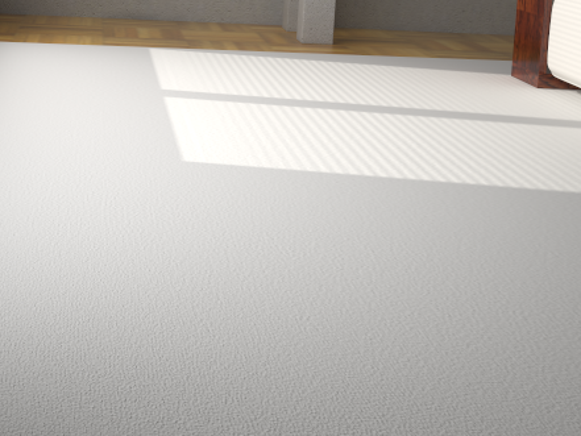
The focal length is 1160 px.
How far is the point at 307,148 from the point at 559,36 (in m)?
2.07

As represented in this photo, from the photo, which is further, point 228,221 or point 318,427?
point 228,221

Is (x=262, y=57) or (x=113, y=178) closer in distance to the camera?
(x=113, y=178)

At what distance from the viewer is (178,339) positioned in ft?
8.16

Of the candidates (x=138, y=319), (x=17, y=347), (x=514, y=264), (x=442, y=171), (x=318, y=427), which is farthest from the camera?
(x=442, y=171)

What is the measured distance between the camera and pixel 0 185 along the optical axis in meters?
3.57

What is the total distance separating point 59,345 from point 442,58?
15.9ft

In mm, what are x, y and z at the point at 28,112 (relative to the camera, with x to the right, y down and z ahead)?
(-1035, -416, 4638)

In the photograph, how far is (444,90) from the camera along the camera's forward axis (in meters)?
5.78

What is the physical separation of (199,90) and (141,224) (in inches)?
86.3

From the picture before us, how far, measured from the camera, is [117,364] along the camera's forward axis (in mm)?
2350

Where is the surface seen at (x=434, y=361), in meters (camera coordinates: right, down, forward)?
(0.29, 0.29, 2.44)

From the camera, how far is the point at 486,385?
2.34m

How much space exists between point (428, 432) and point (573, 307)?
805mm

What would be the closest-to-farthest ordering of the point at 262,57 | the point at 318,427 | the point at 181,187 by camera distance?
the point at 318,427, the point at 181,187, the point at 262,57

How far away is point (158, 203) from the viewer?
347 cm

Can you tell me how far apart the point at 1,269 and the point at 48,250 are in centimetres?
17

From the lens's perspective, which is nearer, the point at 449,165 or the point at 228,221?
the point at 228,221

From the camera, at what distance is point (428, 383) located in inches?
92.0

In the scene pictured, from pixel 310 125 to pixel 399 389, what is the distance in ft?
8.22

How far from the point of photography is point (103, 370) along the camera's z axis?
2315 mm

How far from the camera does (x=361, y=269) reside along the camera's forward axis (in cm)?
299

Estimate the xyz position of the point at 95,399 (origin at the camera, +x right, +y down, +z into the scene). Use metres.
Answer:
(-0.35, 0.32, 2.19)
